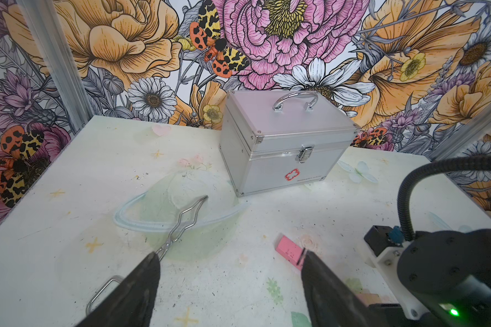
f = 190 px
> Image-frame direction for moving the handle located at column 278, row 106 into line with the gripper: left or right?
left
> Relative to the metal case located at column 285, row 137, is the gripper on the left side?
yes
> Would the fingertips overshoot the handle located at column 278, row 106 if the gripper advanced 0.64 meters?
yes
